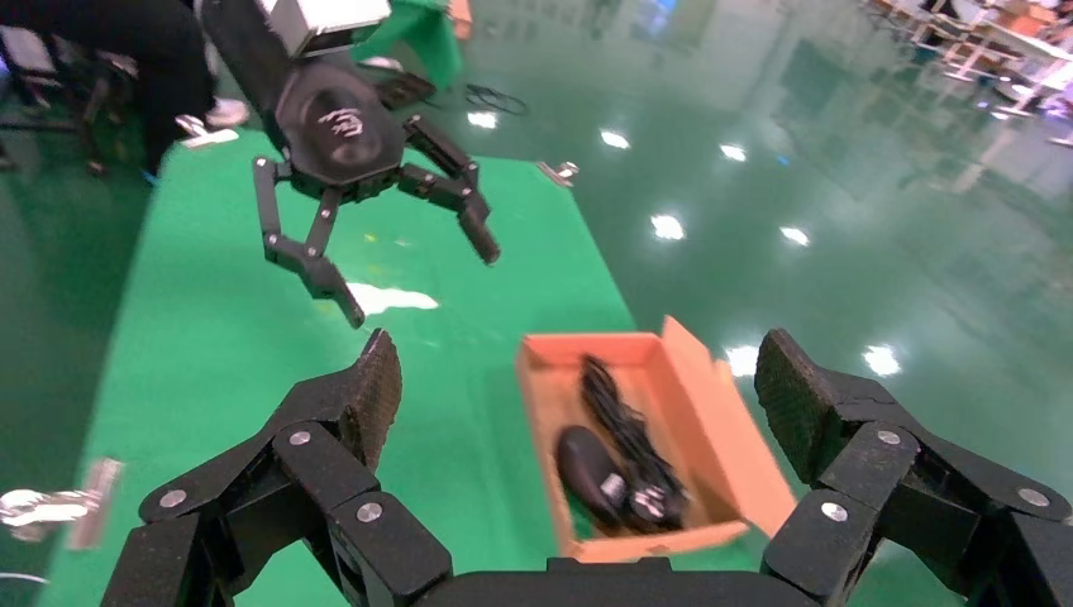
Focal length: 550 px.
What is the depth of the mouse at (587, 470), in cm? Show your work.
True span ≈ 10.3 cm
Edges: (561, 432), (622, 521)
Span in the image = √((622 - 561)² + (521 - 432)²) = 108 px
Distance from the camera = focal length × true span / span in the image = 550 × 10.3 / 108 = 52.5 cm
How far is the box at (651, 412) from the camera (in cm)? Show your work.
True span ≈ 25.2 cm
Edges: (636, 333), (678, 552)
Span in the image = √((678 - 636)² + (552 - 333)²) = 223 px
Distance from the camera = focal length × true span / span in the image = 550 × 25.2 / 223 = 62.2 cm
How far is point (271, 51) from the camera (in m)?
0.336
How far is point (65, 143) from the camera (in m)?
1.736
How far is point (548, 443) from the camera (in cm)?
57.9
